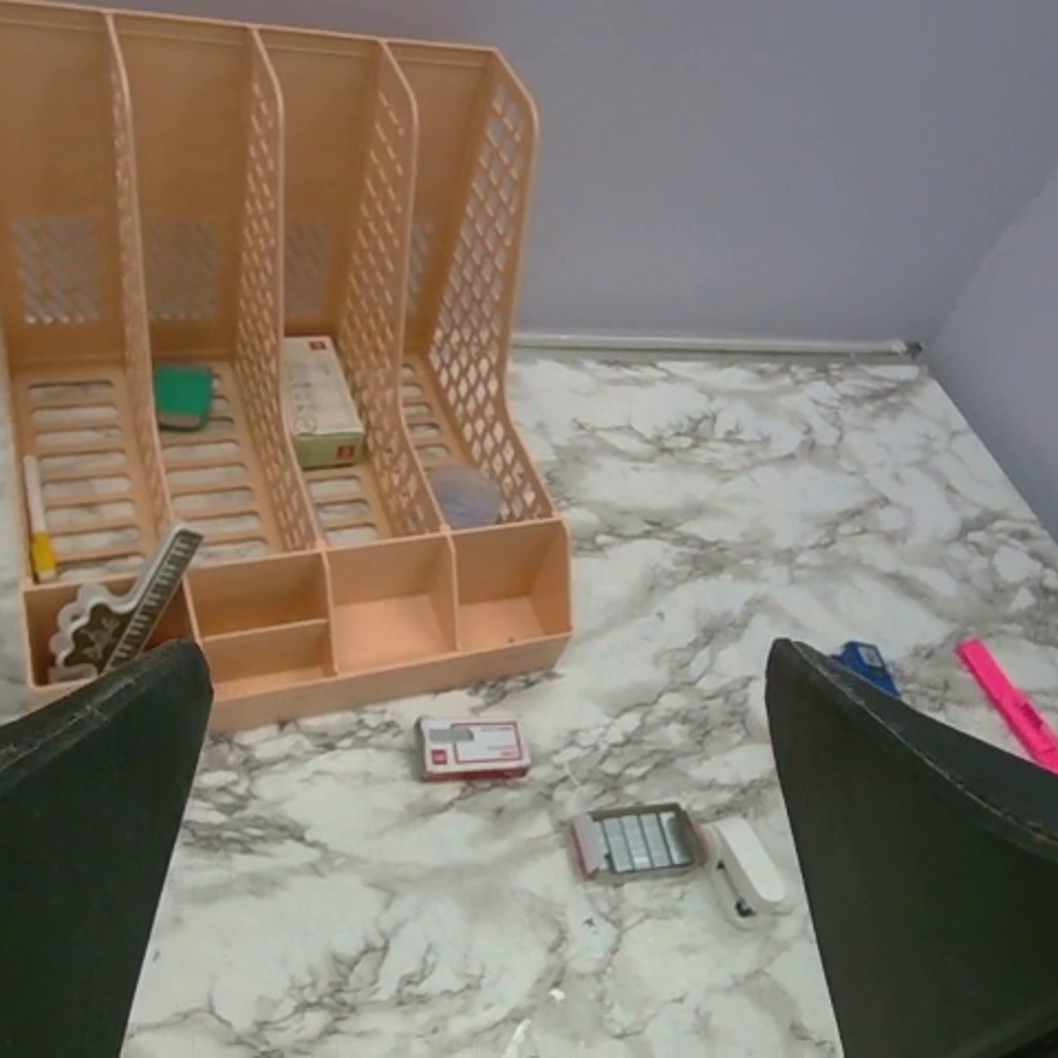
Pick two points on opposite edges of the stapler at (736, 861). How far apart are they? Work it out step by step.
Physical size ≈ 6.4 cm
Endpoints: (717, 821), (766, 920)
Size in the image = √((766 − 717)² + (920 − 821)²) = 110 px
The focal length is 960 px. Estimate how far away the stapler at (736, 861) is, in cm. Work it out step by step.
Depth = focal length × physical size / size in the image = 960 × 6.4 / 110 = 55.9 cm
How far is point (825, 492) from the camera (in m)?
0.87
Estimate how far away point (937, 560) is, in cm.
85.7
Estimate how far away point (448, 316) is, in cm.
76.2
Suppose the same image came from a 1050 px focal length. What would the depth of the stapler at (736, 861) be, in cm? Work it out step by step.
Depth = focal length × physical size / size in the image = 1050 × 6.4 / 110 = 61.1 cm
